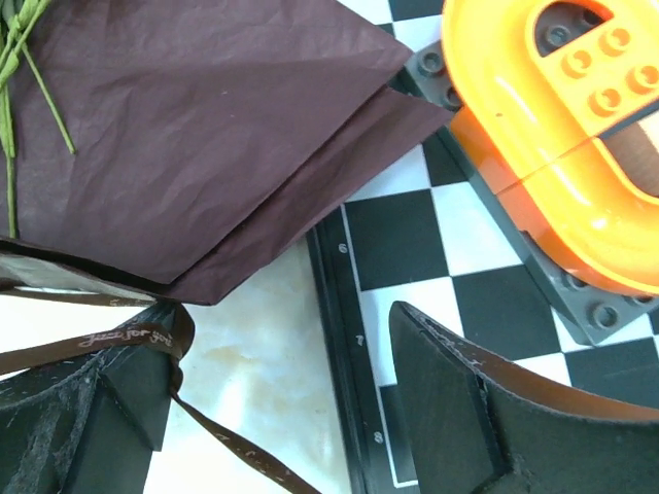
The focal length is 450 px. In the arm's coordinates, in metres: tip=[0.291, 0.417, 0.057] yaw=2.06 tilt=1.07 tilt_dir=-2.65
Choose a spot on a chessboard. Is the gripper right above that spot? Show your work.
Chessboard: at (411, 246)
Where the gripper would land: (284, 317)
Offset right in the image ~ 0.049 m
Offset up in the image ~ 0.026 m
Image right, in the arm's axes = (cos(yaw), sin(yaw)) = (cos(2.06), sin(2.06)) = (-0.470, 0.883)
Image up, in the arm's axes = (-sin(yaw), cos(yaw)) = (-0.883, -0.470)
Move = offset right * image right + offset up * image up = 0.049 * (-0.470, 0.883) + 0.026 * (-0.883, -0.470) = (-0.046, 0.031) m
Goal = tip + move = (0.291, 0.417) + (-0.046, 0.031) = (0.245, 0.448) m
Distance to move = sqrt((-0.046)**2 + 0.031**2) = 0.055 m
Lined up (within 0.02 m)? 0.055 >= 0.02, so no
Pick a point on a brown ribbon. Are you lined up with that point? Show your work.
Brown ribbon: at (274, 470)
Where the gripper would land: (284, 317)
Offset right in the image ~ -0.004 m
Offset up in the image ~ -0.059 m
Image right, in the arm's axes = (cos(yaw), sin(yaw)) = (cos(2.06), sin(2.06)) = (-0.470, 0.883)
Image up, in the arm's axes = (-sin(yaw), cos(yaw)) = (-0.883, -0.470)
Move = offset right * image right + offset up * image up = -0.004 * (-0.470, 0.883) + (-0.059) * (-0.883, -0.470) = (0.054, 0.024) m
Goal = tip + move = (0.291, 0.417) + (0.054, 0.024) = (0.345, 0.441) m
Distance to move = sqrt(0.054**2 + 0.024**2) = 0.059 m
Lined up (within 0.02 m)? 0.059 >= 0.02, so no
